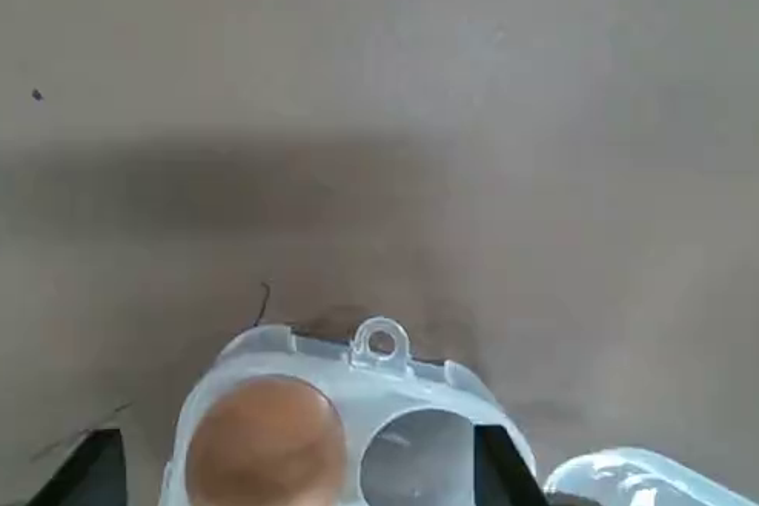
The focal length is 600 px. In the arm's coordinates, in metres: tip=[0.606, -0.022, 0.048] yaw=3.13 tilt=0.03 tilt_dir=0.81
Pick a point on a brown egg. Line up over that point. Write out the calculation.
Brown egg: pixel (265, 465)
Spot straight below the gripper: (304, 431)
Offset right in the image ≈ -0.009 m
Offset up in the image ≈ -0.004 m
Image right, in the arm's axes = (cos(yaw), sin(yaw)) = (cos(3.13), sin(3.13)) = (-1.000, 0.012)
Image up, in the arm's axes = (-sin(yaw), cos(yaw)) = (-0.012, -1.000)
Move = offset right × image right + offset up × image up = -0.009 × (-1.000, 0.012) + (-0.004) × (-0.012, -1.000) = (0.009, 0.004) m
New position = tip + move = (0.606, -0.022) + (0.009, 0.004) = (0.615, -0.018) m
Length of the move = √(0.009² + 0.004²) = 0.010 m
Lined up to begin with (within 0.02 m)? 0.010 < 0.02, so yes
